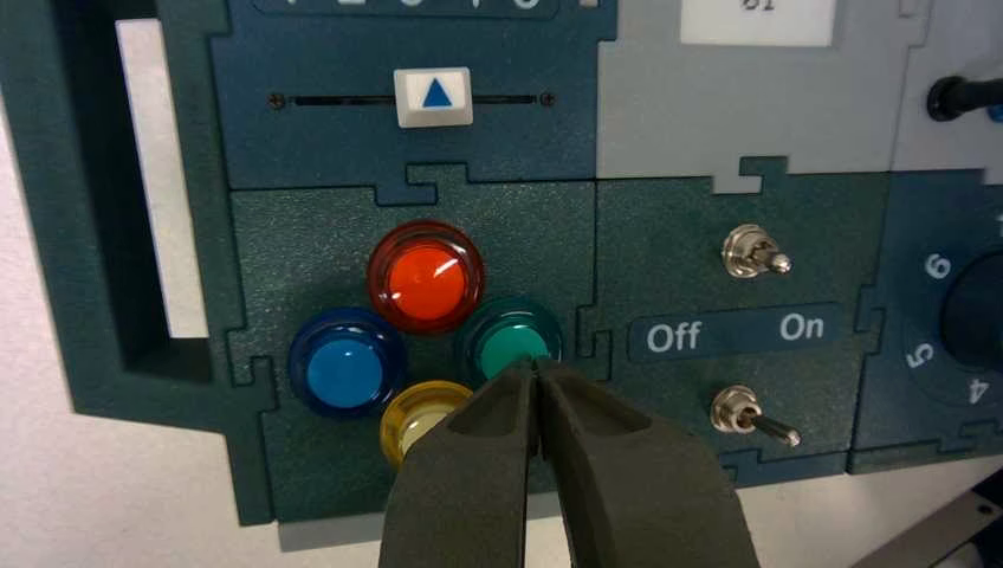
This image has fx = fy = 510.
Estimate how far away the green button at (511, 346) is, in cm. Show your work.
Physical size ≈ 1.8 cm
Opposite edges: (480, 359), (539, 336)
Size in pixels = √((539 - 480)² + (359 - 336)²) = 63 px
Distance from the camera = focal length × physical size / size in pixels = 510 × 1.8 / 63 = 14.6 cm
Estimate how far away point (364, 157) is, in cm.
13.4
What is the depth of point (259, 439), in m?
0.145
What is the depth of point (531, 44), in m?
0.134
